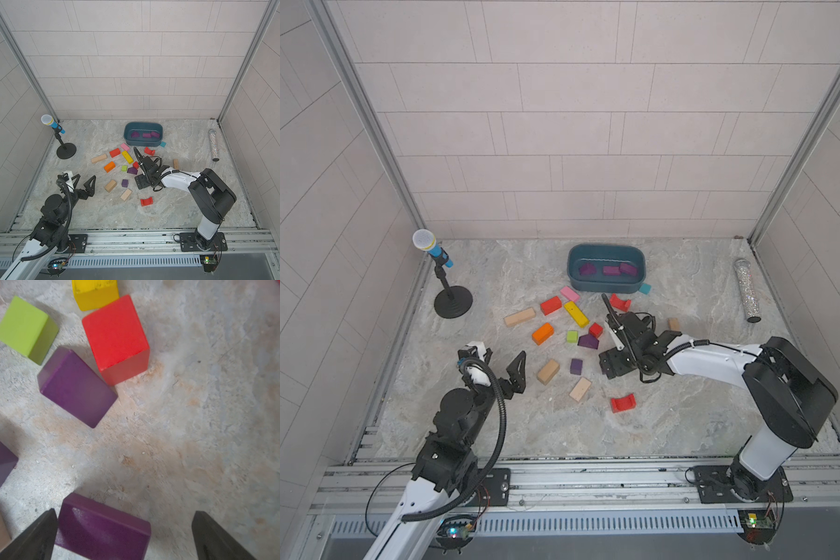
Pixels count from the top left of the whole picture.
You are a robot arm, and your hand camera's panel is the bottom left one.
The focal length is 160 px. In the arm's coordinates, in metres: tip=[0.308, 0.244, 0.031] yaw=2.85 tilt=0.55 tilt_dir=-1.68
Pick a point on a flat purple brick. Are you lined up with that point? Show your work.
Flat purple brick: pixel (100, 527)
Going straight down, the gripper lands at: (126, 514)
Error right in the picture ≈ -0.014 m
Error up in the picture ≈ -0.005 m
Picture right, in the arm's axes = (cos(yaw), sin(yaw)) = (cos(2.85), sin(2.85)) = (-0.958, 0.287)
Picture up, in the arm's axes = (-sin(yaw), cos(yaw)) = (-0.287, -0.958)
Move = error right * picture right + error up * picture up = -0.014 * (-0.958, 0.287) + (-0.005) * (-0.287, -0.958) = (0.015, 0.001) m
New position = tip + move = (0.308, 0.244) + (0.015, 0.001) = (0.323, 0.245) m
Distance to move = sqrt(0.015^2 + 0.001^2) = 0.015 m
Lined up (within 0.02 m)? 0.015 < 0.02, so yes
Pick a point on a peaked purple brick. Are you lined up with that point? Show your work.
Peaked purple brick: pixel (76, 387)
Going straight down, the gripper lands at: (126, 514)
Error right in the picture ≈ -0.030 m
Error up in the picture ≈ 0.072 m
Picture right, in the arm's axes = (cos(yaw), sin(yaw)) = (cos(2.85), sin(2.85)) = (-0.958, 0.287)
Picture up, in the arm's axes = (-sin(yaw), cos(yaw)) = (-0.287, -0.958)
Move = error right * picture right + error up * picture up = -0.030 * (-0.958, 0.287) + 0.072 * (-0.287, -0.958) = (0.008, -0.078) m
New position = tip + move = (0.308, 0.244) + (0.008, -0.078) = (0.316, 0.166) m
Distance to move = sqrt(0.008^2 + (-0.078)^2) = 0.078 m
Lined up (within 0.02 m)? 0.078 >= 0.02, so no
